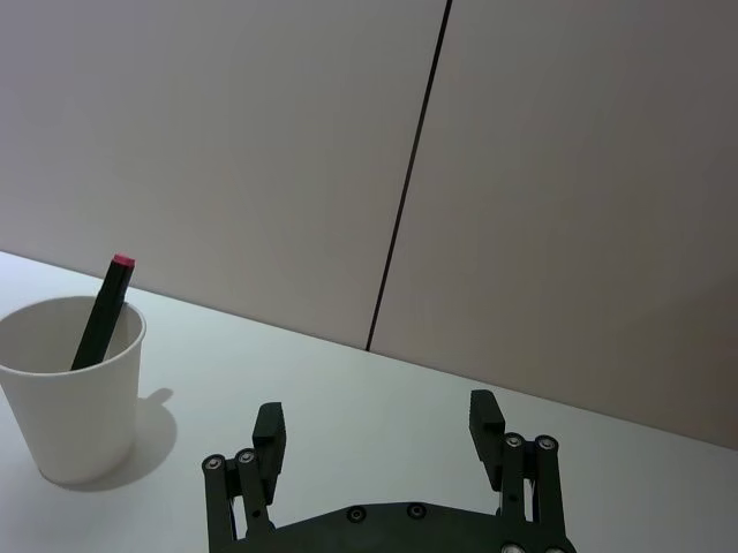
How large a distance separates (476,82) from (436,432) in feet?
1.057

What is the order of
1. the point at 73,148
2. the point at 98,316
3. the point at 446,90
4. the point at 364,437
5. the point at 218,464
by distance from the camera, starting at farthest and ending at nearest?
1. the point at 73,148
2. the point at 364,437
3. the point at 446,90
4. the point at 98,316
5. the point at 218,464

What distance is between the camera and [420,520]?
10.7 cm

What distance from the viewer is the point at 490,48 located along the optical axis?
0.358 metres

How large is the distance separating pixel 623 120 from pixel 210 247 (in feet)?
1.364

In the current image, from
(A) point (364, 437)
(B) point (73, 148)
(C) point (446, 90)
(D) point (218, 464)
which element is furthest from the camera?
(B) point (73, 148)

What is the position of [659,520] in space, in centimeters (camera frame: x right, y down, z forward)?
(26.7, 22.1, 40.9)

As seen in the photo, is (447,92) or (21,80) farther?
(21,80)

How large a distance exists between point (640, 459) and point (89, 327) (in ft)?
1.709

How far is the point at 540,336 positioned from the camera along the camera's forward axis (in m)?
0.470

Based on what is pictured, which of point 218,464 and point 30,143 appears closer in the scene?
point 218,464

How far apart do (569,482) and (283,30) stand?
19.04 inches

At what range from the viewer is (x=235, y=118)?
430 mm

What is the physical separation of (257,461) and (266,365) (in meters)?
0.333

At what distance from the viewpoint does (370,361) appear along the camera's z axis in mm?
514

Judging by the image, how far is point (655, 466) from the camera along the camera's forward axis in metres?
0.457

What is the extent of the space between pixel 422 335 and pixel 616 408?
0.226m

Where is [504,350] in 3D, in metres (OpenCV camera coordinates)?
(0.149, 0.079, 0.487)

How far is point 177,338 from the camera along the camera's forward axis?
0.490 meters

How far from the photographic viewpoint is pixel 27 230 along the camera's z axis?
0.547 m

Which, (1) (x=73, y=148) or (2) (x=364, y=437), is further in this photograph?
(1) (x=73, y=148)

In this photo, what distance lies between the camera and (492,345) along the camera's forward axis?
487mm

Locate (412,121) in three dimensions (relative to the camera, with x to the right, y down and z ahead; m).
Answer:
(0.041, -0.137, 0.398)
